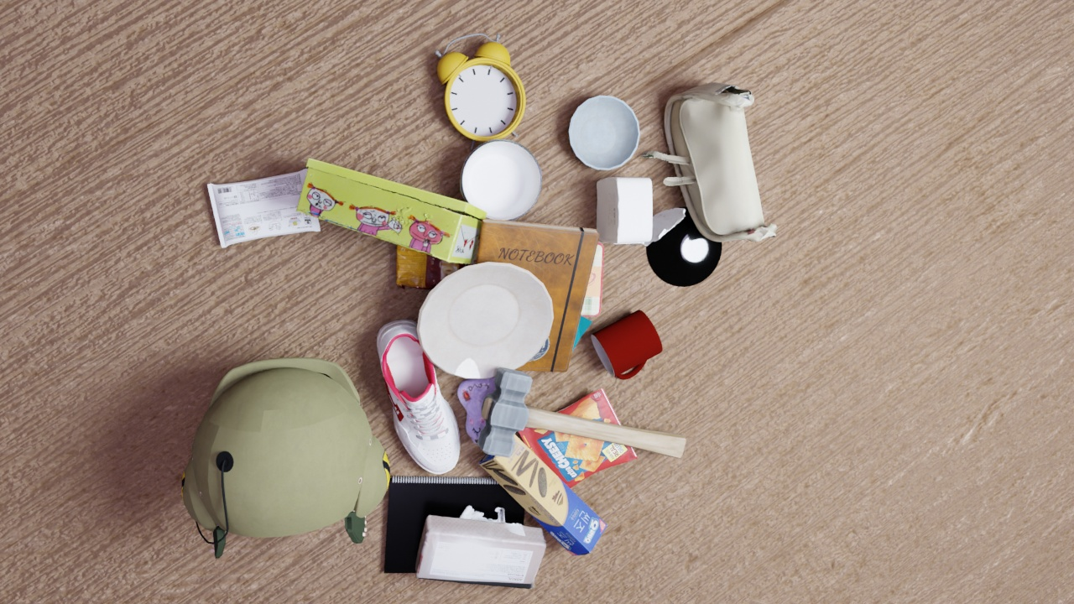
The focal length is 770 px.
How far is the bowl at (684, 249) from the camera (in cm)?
116.8
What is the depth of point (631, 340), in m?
1.13
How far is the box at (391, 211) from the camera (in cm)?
101.8
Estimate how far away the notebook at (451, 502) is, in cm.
117.0
